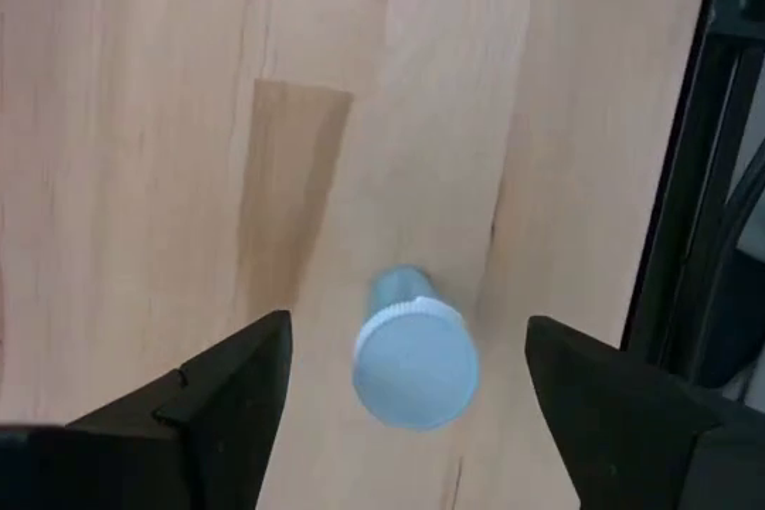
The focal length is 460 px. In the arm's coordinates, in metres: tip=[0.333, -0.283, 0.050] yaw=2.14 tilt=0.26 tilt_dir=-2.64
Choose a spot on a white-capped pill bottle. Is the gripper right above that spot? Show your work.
White-capped pill bottle: pixel (412, 364)
Spot straight below the gripper: (417, 338)
Offset right in the image ≈ -0.002 m
Offset up in the image ≈ -0.005 m
Image right, in the arm's axes = (cos(yaw), sin(yaw)) = (cos(2.14), sin(2.14)) = (-0.539, 0.842)
Image up, in the arm's axes = (-sin(yaw), cos(yaw)) = (-0.842, -0.539)
Move = offset right * image right + offset up * image up = -0.002 * (-0.539, 0.842) + (-0.005) * (-0.842, -0.539) = (0.005, 0.001) m
Goal = tip + move = (0.333, -0.283) + (0.005, 0.001) = (0.338, -0.282) m
Length of the move = sqrt(0.005^2 + 0.001^2) = 0.005 m
Lined up (within 0.02 m)? 0.005 < 0.02, so yes
